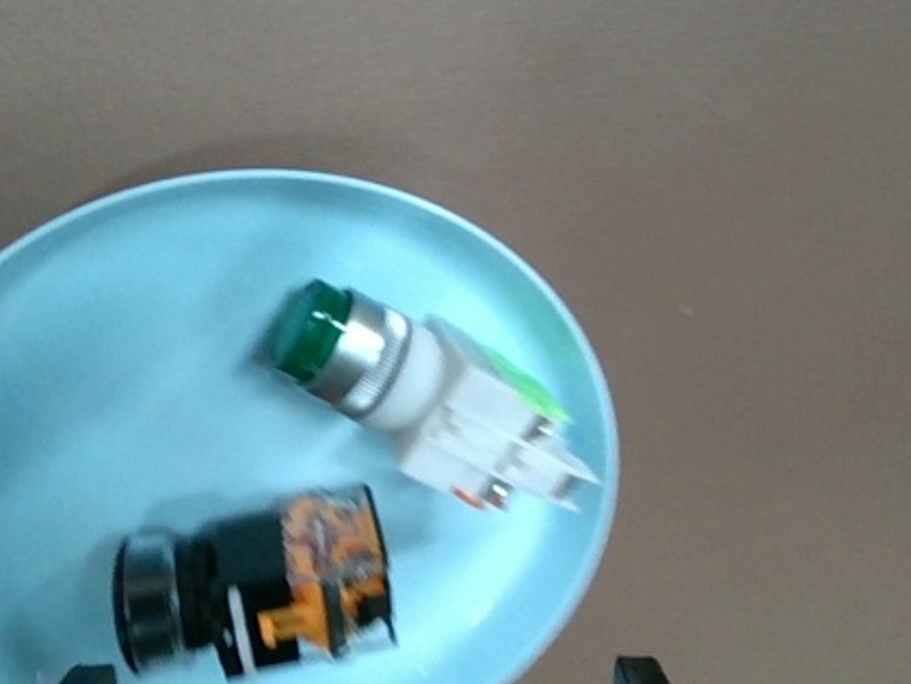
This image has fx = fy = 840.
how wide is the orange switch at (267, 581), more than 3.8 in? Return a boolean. false
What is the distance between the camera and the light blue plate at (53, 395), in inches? ~7.9 in
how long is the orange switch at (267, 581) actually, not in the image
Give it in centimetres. ~6.7 cm
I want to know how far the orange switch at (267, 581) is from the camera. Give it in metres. ~0.205 m
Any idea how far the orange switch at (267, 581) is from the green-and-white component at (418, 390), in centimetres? ~6.1 cm
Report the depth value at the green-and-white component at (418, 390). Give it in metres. ~0.194 m
